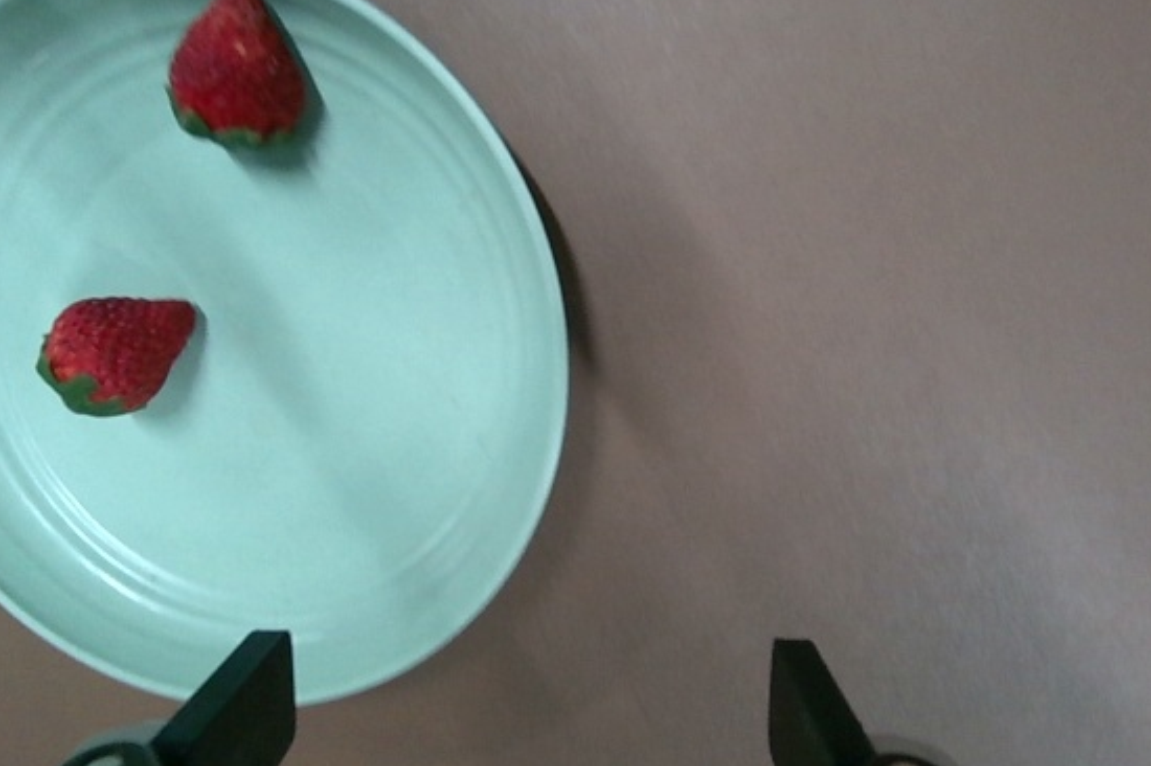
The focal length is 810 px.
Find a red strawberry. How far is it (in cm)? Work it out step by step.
Position in the image: (109, 352)
Endpoints: (113, 414), (118, 299)
Size in the image = √((118 - 113)² + (414 - 299)²) = 115 px
Physical size ≈ 3.0 cm
Depth = focal length × physical size / size in the image = 810 × 3.0 / 115 = 21.1 cm
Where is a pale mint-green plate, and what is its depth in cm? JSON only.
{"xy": [333, 478], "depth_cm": 23.3}
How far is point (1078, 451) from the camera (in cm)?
20.7
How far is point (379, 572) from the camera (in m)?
0.233
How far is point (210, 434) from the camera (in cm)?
23.6
